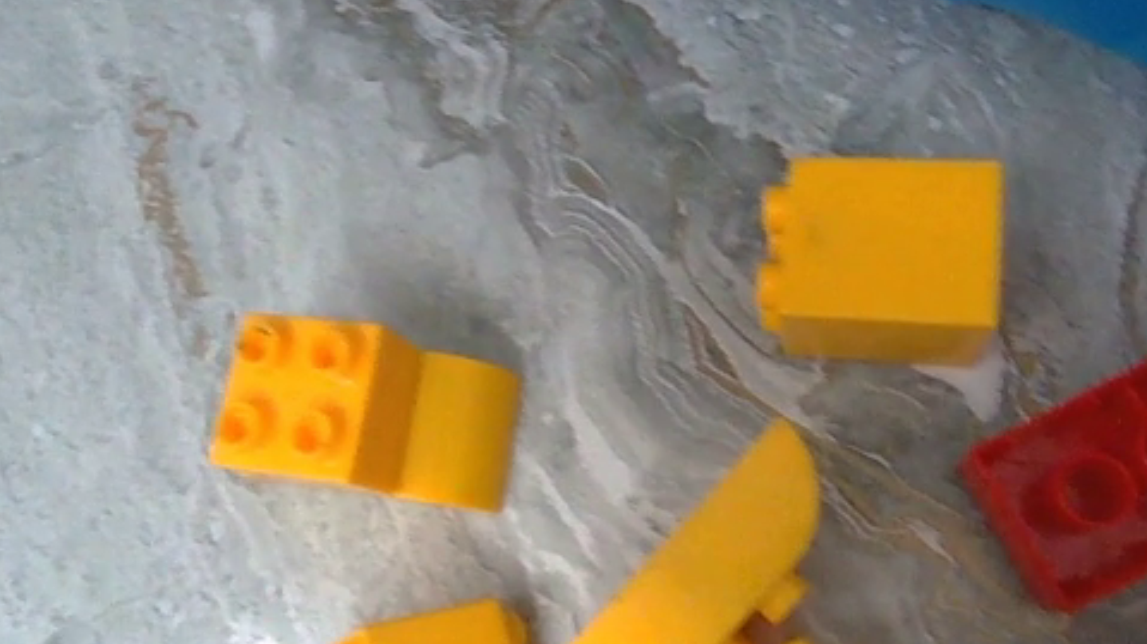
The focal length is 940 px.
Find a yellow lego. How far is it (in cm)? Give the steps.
Location: (882, 271)
Edges: (772, 258), (1000, 262)
Span in the image = √((1000 - 772)² + (262 - 258)²) = 228 px
Actual span ≈ 4.0 cm
Distance from the camera = focal length · actual span / span in the image = 940 · 4.0 / 228 = 16.5 cm
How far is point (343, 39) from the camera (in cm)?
24.8
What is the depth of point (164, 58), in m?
0.261
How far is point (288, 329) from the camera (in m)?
0.185
